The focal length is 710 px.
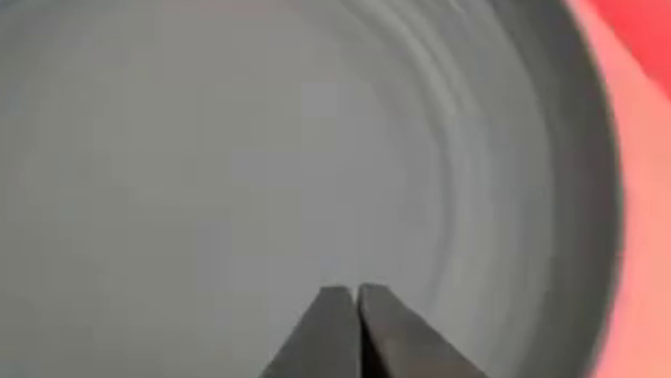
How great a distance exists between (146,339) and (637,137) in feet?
0.553

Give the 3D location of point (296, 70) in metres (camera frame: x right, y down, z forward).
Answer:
(-0.013, -0.037, 0.223)

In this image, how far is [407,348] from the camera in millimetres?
82

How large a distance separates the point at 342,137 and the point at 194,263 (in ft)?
0.194

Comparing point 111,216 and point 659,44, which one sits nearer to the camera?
point 111,216

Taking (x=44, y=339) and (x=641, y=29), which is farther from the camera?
(x=641, y=29)

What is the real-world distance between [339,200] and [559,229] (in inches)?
2.43

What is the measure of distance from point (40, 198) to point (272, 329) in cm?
7.8

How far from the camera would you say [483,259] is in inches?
8.03

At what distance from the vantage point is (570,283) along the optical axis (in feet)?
0.616

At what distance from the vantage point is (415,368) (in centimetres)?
7.7

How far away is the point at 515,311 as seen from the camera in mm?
190

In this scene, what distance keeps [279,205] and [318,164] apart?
0.058 ft

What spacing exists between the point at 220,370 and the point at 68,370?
4.2cm

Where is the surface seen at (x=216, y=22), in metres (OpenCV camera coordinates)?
(-0.039, -0.053, 0.225)

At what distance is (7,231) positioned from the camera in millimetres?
196

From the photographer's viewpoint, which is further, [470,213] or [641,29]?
[641,29]

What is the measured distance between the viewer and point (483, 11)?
0.222m

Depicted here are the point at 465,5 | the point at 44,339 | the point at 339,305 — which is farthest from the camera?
the point at 465,5

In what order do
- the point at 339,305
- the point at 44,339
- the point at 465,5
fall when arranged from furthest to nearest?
the point at 465,5
the point at 44,339
the point at 339,305

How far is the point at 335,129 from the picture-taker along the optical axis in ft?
0.716

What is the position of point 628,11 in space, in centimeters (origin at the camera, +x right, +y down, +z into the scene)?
(9.8, -6.0, 24.8)

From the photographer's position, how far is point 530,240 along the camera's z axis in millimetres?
200
